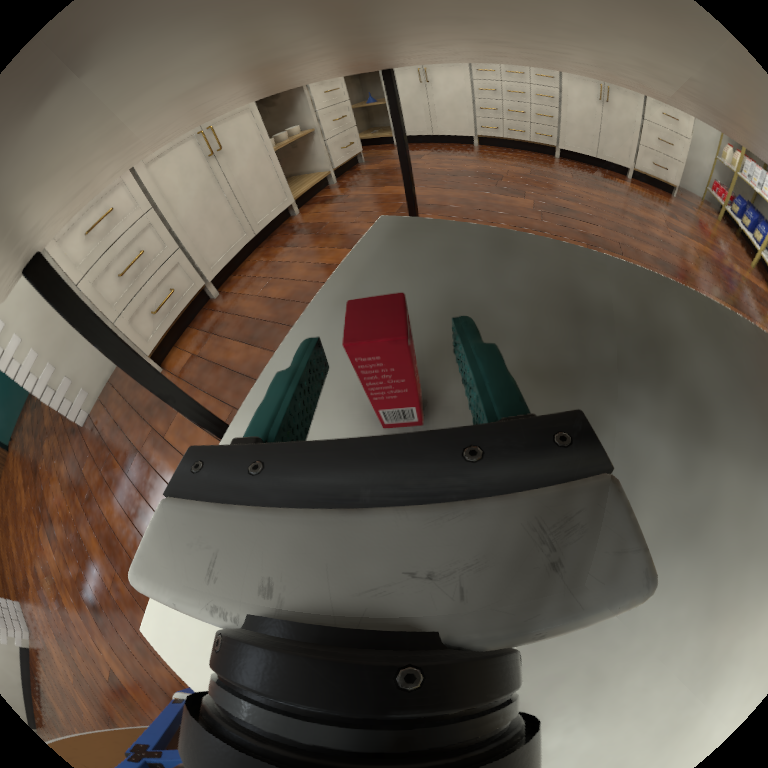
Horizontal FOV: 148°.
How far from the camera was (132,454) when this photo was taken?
0.952 meters

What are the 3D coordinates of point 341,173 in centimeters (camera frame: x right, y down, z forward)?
(-34.4, -170.5, 197.6)

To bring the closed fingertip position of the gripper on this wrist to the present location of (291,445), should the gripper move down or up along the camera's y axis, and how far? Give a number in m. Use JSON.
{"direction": "down", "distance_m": 0.036}

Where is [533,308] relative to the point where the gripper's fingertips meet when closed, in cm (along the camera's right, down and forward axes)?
(13.7, -4.9, 9.6)

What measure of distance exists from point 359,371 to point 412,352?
2.8cm

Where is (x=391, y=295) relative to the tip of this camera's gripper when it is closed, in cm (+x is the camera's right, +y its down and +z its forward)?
(0.2, -2.2, -1.0)

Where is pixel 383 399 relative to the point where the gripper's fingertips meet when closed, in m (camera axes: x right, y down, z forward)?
(-0.002, 0.030, 0.024)

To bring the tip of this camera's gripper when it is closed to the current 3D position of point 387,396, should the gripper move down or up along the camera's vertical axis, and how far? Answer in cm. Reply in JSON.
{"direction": "down", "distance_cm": 2.8}

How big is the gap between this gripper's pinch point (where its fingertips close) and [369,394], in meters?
0.034

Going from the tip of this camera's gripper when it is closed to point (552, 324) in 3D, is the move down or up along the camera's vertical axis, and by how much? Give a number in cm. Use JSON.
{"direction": "up", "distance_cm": 3.2}

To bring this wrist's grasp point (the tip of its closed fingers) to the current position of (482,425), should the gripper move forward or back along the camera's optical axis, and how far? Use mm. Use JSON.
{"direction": "back", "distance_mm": 87}

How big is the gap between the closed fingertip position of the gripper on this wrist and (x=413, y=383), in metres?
0.027

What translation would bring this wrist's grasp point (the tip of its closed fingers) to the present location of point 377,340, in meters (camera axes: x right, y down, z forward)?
(-0.004, 0.002, -0.022)

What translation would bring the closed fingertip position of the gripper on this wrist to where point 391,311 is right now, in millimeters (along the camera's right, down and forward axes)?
(2, -13, -16)

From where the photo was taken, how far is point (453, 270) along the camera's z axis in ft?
0.952

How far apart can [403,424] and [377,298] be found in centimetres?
9.8

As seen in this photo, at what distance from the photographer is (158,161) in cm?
75.3

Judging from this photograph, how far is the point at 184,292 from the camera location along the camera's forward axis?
3.809ft

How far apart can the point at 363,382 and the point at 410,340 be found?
0.116 ft

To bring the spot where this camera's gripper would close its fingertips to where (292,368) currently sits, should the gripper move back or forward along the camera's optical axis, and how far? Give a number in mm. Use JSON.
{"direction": "back", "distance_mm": 25}
